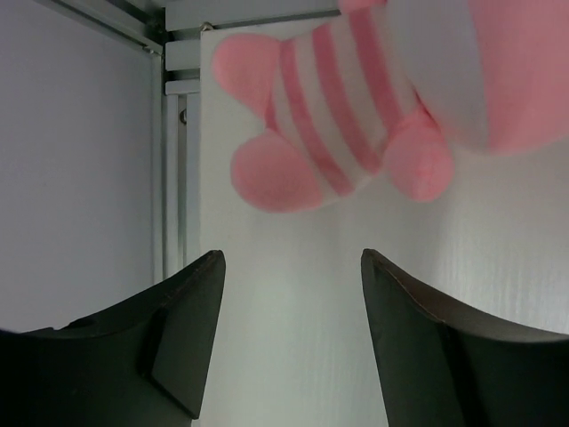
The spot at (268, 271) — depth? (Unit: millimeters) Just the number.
234
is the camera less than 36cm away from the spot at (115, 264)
yes
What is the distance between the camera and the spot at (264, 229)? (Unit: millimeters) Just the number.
232
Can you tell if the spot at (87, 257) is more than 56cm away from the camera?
no
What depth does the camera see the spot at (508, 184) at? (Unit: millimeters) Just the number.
183
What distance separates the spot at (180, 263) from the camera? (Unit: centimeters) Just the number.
28.1
